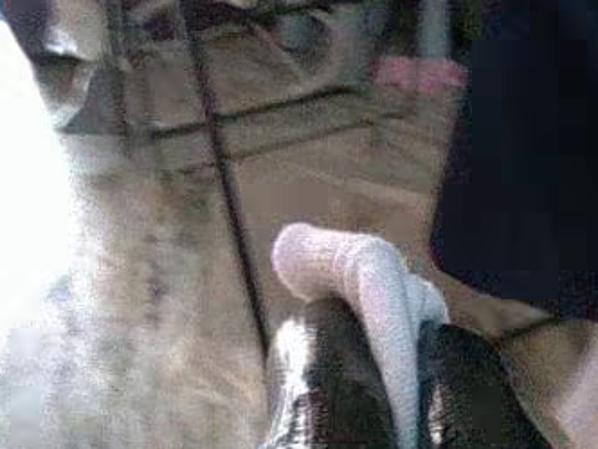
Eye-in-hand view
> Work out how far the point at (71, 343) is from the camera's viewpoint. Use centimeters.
Approx. 104.2 centimeters.
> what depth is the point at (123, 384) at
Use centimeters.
Approx. 97.8 centimeters.
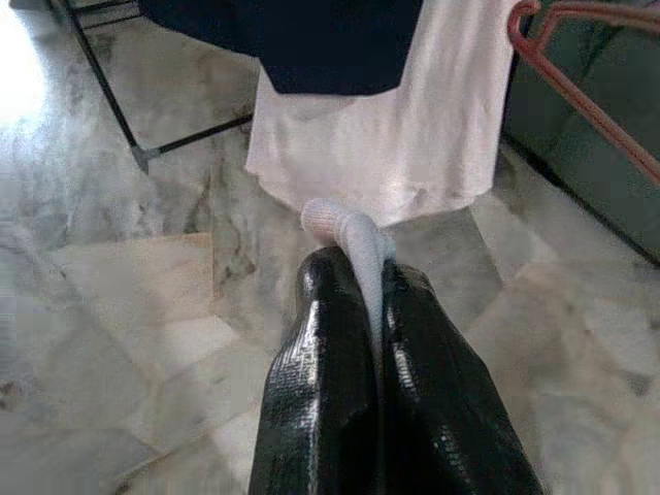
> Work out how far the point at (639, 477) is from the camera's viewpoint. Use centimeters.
Approx. 72.1 centimeters.
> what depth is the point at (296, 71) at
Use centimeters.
Approx. 56.3 centimeters.
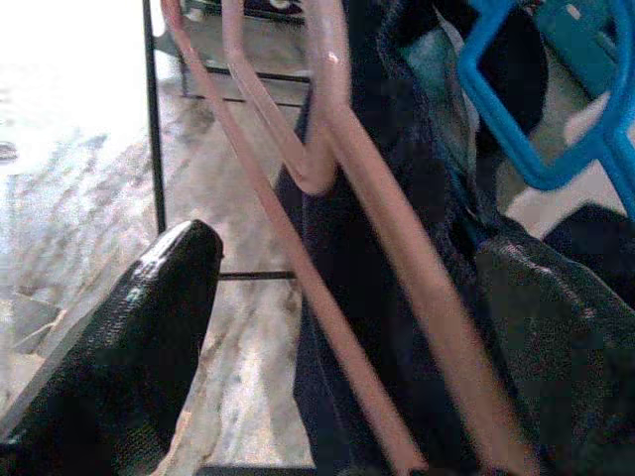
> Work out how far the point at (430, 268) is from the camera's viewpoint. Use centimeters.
Approx. 10.6 centimeters.
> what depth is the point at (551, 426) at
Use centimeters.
Approx. 7.1 centimeters.
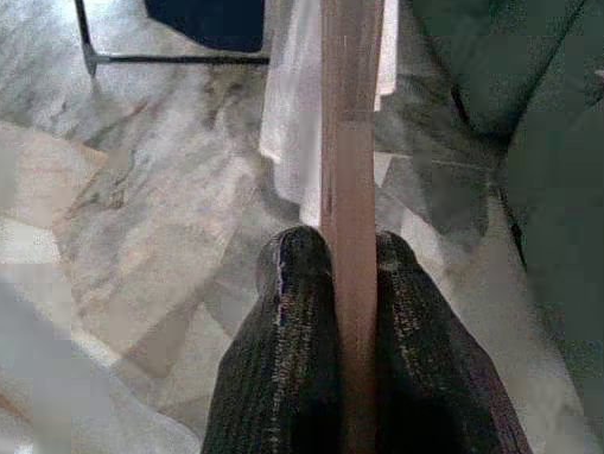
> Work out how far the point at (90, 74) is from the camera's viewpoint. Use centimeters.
Approx. 108.3 centimeters.
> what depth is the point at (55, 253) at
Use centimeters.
Approx. 82.1 centimeters.
